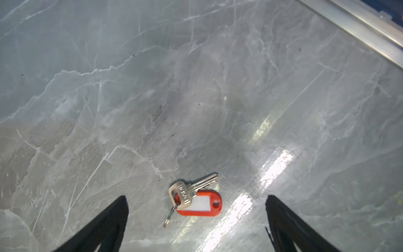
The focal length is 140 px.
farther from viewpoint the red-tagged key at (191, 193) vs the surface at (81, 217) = the surface at (81, 217)
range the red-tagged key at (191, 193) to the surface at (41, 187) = 192mm
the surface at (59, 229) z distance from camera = 176mm
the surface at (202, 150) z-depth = 140mm
